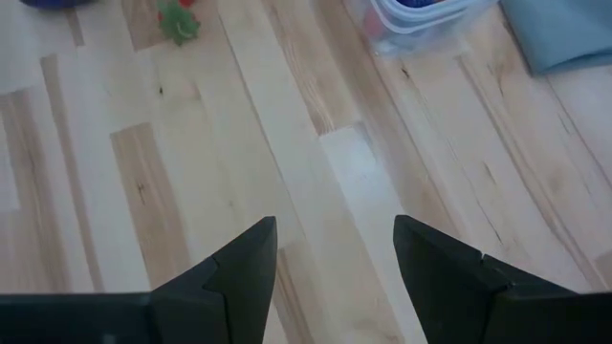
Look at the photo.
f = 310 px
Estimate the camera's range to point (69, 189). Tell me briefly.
About 26.9 centimeters.
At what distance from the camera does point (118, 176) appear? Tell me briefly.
27.2 centimeters or so.
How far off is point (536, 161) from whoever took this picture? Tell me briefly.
Roughly 28.0 centimeters.
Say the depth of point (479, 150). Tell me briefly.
28.2 centimeters, roughly.
